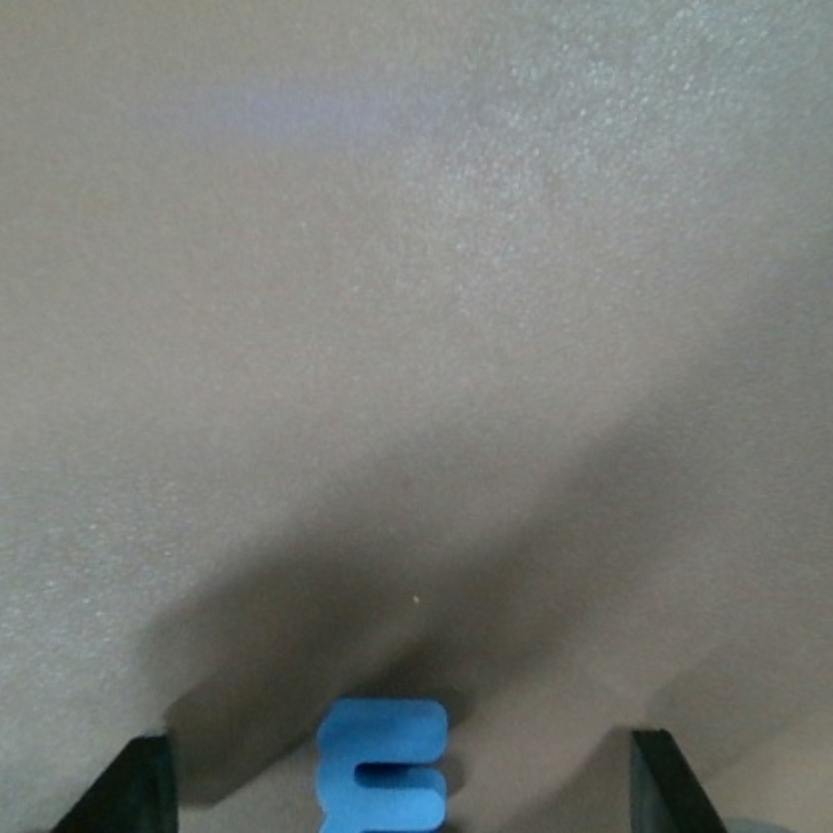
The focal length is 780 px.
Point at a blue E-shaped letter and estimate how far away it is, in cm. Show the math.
Pixel: (385, 795)
Endpoints: (317, 796), (447, 796)
Size in pixels = 447 − 317 = 130 px
Actual size ≈ 2.4 cm
Depth = focal length × actual size ÷ size in pixels = 780 × 2.4 ÷ 130 = 14.4 cm
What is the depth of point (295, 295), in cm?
13.9
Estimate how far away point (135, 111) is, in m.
0.134
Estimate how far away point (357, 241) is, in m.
0.137
